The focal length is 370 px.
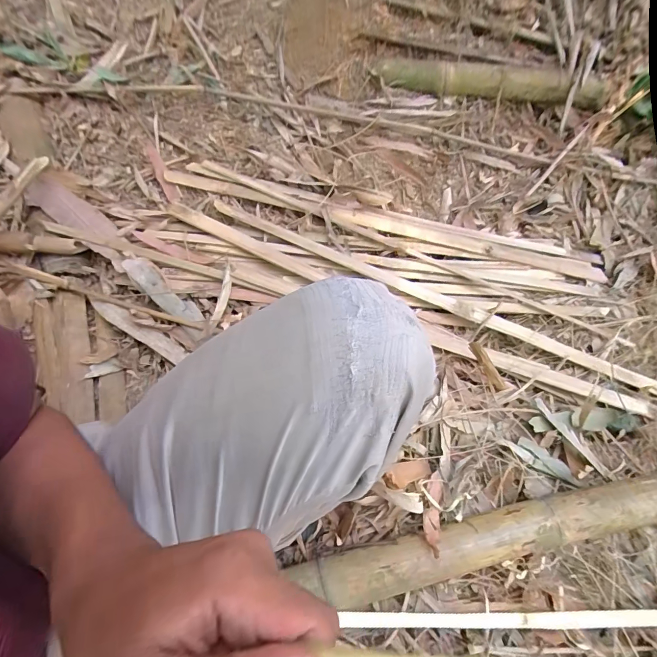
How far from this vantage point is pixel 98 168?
69.9 cm

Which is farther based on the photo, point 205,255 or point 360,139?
point 360,139

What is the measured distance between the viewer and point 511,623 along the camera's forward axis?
476mm

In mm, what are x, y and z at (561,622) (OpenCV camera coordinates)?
(300, 378, 472)

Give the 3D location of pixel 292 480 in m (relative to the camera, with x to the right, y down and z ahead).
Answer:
(-0.023, 0.098, 0.236)

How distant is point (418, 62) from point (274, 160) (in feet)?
1.38

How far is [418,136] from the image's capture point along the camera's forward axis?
834 mm

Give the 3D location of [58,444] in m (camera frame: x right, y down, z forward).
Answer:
(-0.200, 0.086, 0.271)

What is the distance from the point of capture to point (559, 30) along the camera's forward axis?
2.573 feet

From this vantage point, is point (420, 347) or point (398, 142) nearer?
point (420, 347)

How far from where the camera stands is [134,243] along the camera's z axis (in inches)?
25.43

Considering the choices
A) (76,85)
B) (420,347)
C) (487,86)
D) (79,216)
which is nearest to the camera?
(420,347)

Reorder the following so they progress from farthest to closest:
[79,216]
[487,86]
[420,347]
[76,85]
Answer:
[487,86] → [76,85] → [79,216] → [420,347]

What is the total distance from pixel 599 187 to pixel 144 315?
100.9cm

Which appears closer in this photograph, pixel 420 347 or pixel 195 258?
pixel 420 347

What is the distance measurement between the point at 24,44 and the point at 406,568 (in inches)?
47.04

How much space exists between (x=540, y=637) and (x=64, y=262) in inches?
35.22

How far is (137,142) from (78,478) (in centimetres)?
71.4

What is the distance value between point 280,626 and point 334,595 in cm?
38.4

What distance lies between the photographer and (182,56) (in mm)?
822

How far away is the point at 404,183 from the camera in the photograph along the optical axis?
2.628ft

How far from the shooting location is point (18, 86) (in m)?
0.72

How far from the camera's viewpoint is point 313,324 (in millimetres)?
225
